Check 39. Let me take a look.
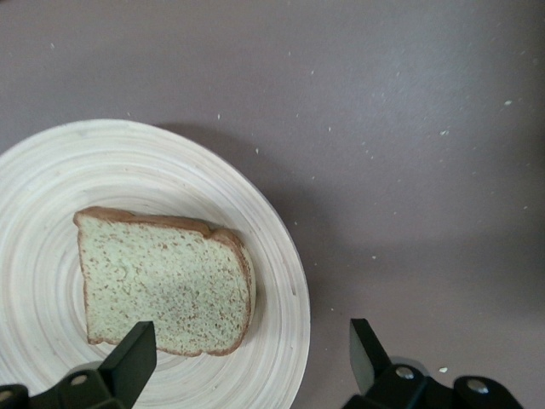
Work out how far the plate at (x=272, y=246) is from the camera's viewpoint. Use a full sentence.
From the lens, the plate at (x=272, y=246) is about 0.236 m away.
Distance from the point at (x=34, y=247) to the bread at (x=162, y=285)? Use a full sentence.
The 3D distance between the bread at (x=162, y=285) and the point at (x=34, y=247) comes to 0.126 m.
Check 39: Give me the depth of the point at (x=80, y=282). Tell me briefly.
The point at (x=80, y=282) is at a depth of 0.290 m.
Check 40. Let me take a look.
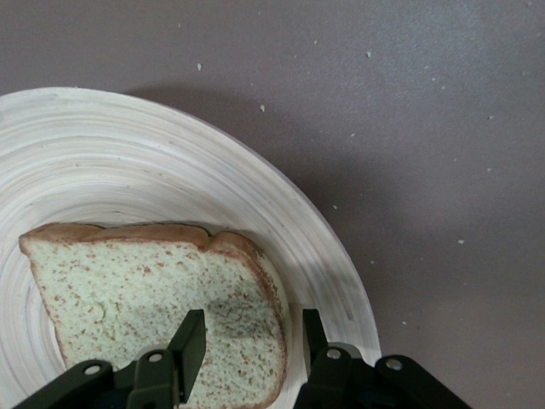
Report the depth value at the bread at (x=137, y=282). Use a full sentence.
Seen from the camera, the bread at (x=137, y=282) lies at a depth of 0.170 m.
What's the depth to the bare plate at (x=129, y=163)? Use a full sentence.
Looking through the camera, the bare plate at (x=129, y=163) is about 0.163 m away.
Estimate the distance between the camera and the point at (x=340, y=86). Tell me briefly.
The point at (x=340, y=86) is at a depth of 0.169 m.
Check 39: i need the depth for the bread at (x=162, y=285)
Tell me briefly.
The bread at (x=162, y=285) sits 0.255 m from the camera.
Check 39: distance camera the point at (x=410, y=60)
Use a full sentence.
From where the picture was taken, the point at (x=410, y=60) is about 0.244 m away.
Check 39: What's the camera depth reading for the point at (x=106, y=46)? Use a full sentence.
The range from the camera to the point at (x=106, y=46) is 0.270 m.
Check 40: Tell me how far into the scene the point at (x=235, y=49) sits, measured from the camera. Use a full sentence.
The z-distance from the camera to the point at (x=235, y=49) is 0.174 m.
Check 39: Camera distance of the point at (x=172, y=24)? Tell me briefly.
The depth of the point at (x=172, y=24) is 0.261 m.
